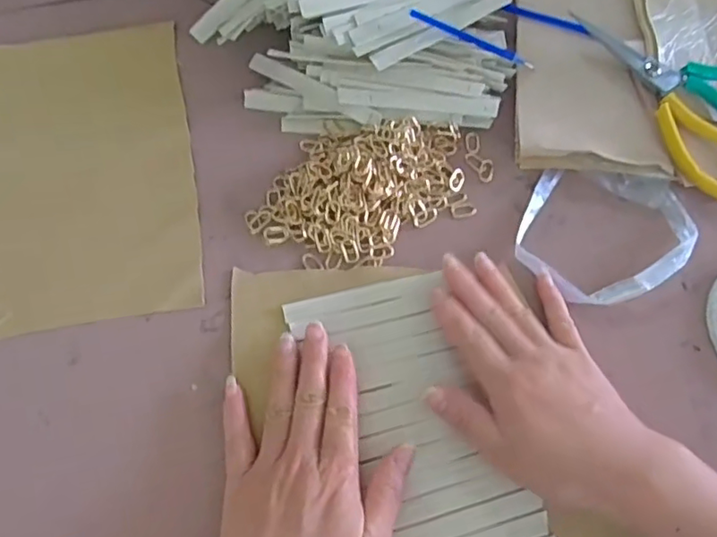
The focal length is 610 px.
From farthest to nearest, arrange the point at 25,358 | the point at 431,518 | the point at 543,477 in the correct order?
the point at 25,358 → the point at 431,518 → the point at 543,477

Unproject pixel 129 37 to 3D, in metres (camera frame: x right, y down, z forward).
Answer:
(-0.180, -0.183, 0.489)

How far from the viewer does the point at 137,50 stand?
0.483 metres

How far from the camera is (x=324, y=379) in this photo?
1.203ft

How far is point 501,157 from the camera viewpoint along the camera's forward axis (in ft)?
1.431

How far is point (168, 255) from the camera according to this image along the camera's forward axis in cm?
41.9

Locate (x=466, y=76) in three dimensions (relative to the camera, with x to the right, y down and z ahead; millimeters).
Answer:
(80, -141, 438)

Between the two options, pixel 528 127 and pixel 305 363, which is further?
pixel 528 127

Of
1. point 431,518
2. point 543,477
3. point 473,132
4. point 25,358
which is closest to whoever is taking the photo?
point 543,477

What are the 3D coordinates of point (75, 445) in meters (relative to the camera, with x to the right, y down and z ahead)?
(-0.168, 0.105, 0.378)

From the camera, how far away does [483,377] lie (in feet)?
1.138

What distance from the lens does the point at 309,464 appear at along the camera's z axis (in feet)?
1.112

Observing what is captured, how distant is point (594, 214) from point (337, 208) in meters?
0.181

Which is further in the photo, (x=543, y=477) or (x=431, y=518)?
(x=431, y=518)

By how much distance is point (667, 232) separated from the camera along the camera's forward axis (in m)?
0.405

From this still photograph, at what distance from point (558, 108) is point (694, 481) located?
0.870 ft

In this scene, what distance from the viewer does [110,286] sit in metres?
0.414

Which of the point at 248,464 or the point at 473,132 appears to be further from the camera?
the point at 473,132

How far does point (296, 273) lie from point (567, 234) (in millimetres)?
189

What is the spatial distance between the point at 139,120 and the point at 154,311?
150mm

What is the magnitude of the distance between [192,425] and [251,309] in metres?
0.079

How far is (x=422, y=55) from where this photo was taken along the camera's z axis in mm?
432

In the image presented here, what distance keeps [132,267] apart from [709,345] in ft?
1.263
